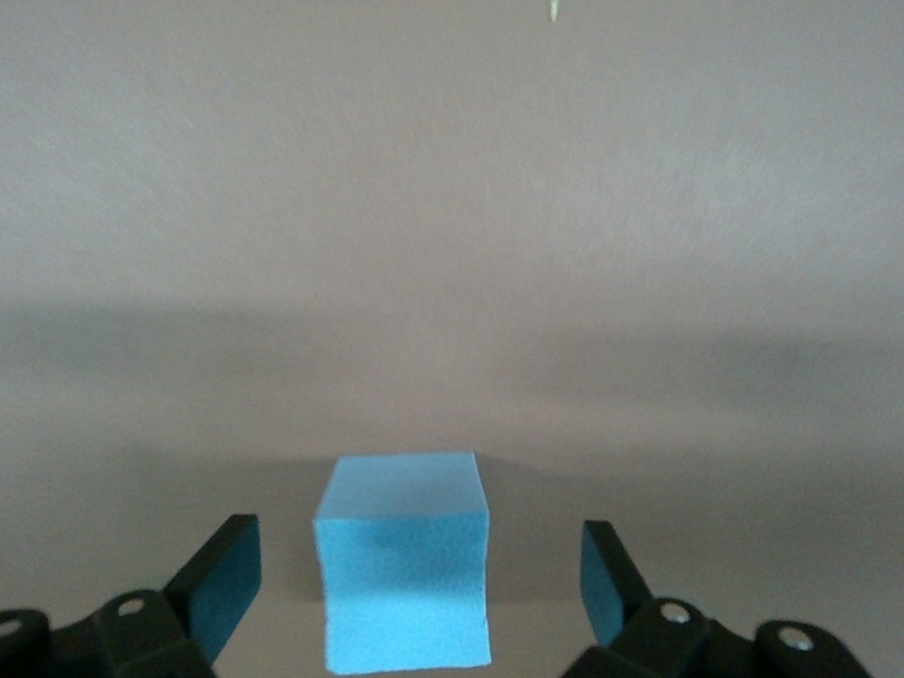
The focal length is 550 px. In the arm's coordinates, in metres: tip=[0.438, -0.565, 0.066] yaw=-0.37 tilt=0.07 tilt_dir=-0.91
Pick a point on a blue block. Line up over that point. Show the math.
Blue block: pixel (403, 564)
Where the gripper would land: (422, 529)
Error right in the image ~ -0.007 m
Error up in the image ~ -0.012 m
Image right, in the arm's axes = (cos(yaw), sin(yaw)) = (cos(-0.37), sin(-0.37)) = (0.932, -0.362)
Image up, in the arm's axes = (-sin(yaw), cos(yaw)) = (0.362, 0.932)
Move = error right * image right + error up * image up = -0.007 * (0.932, -0.362) + (-0.012) * (0.362, 0.932) = (-0.011, -0.009) m
Target = tip + move = (0.438, -0.565) + (-0.011, -0.009) = (0.427, -0.574) m
Length of the move = sqrt((-0.011)**2 + (-0.009)**2) = 0.014 m
Lined up to begin with (within 0.02 m)? 0.014 < 0.02, so yes
